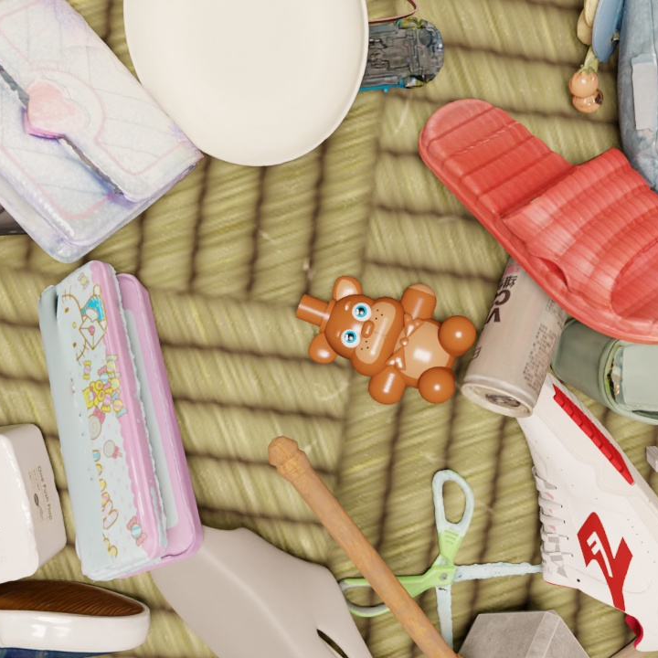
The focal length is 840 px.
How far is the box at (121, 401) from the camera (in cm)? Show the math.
Edge pixels: (77, 269), (146, 571)
Actual span ≈ 21.4 cm
Apparent span = √((146 − 77)² + (571 − 269)²) = 310 px
Distance = focal length × actual span ÷ apparent span = 840 × 21.4 ÷ 310 = 58.0 cm
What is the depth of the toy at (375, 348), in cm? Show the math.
Edge pixels: (311, 340), (476, 340)
Actual span ≈ 12.1 cm
Apparent span = 476 − 311 = 165 px
Distance = focal length × actual span ÷ apparent span = 840 × 12.1 ÷ 165 = 61.6 cm
